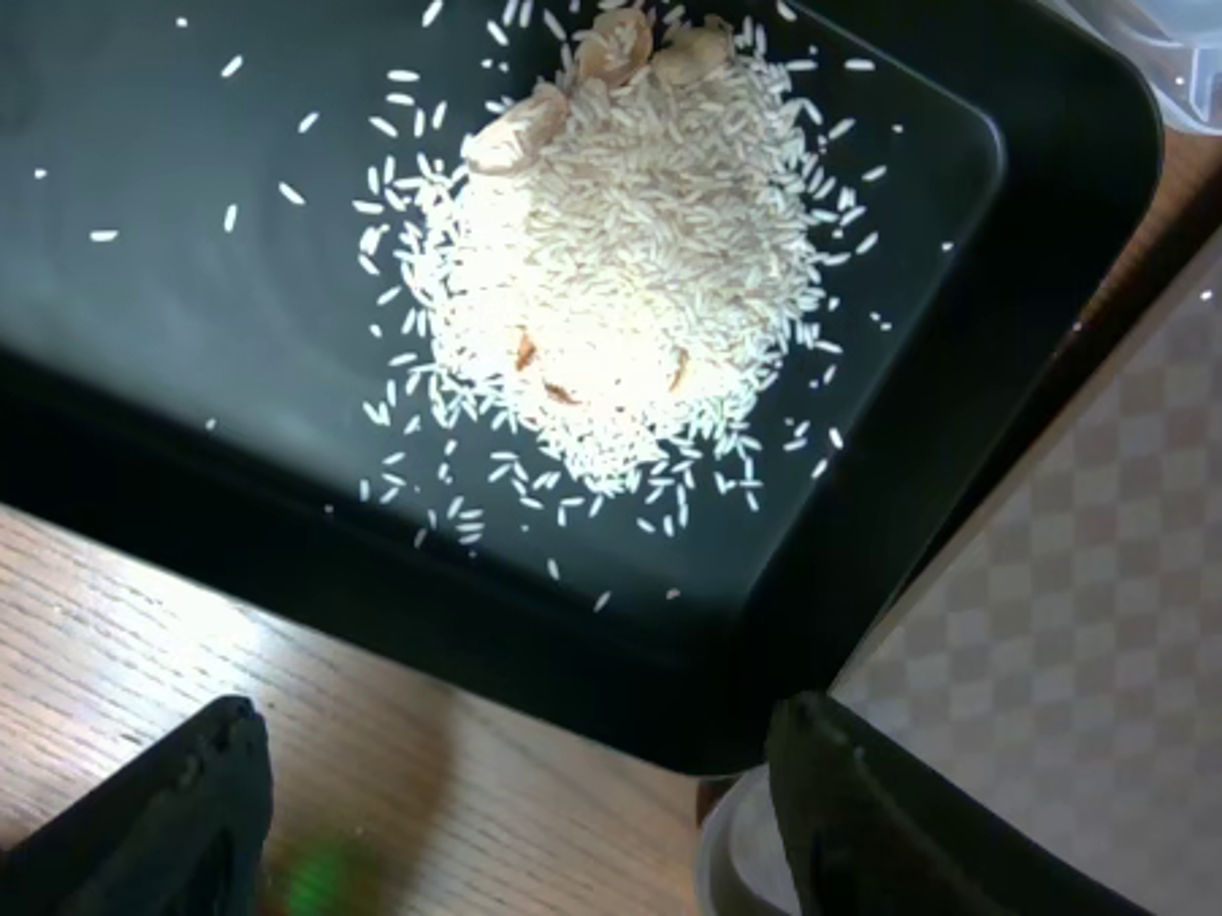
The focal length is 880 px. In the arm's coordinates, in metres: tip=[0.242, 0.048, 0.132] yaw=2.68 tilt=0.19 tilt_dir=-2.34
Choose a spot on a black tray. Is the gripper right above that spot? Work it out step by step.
Black tray: at (23, 356)
Where the gripper would land: (478, 412)
Offset right in the picture ≈ -0.116 m
Offset up in the picture ≈ 0.015 m
Picture right, in the arm's axes = (cos(yaw), sin(yaw)) = (cos(2.68), sin(2.68)) = (-0.895, 0.445)
Picture up, in the arm's axes = (-sin(yaw), cos(yaw)) = (-0.445, -0.895)
Move = offset right × picture right + offset up × picture up = -0.116 × (-0.895, 0.445) + 0.015 × (-0.445, -0.895) = (0.097, -0.065) m
New position = tip + move = (0.242, 0.048) + (0.097, -0.065) = (0.339, -0.017) m
Distance to move = √(0.097² + (-0.065)²) = 0.117 m
Lined up (within 0.02 m)? 0.117 ≥ 0.02, so no
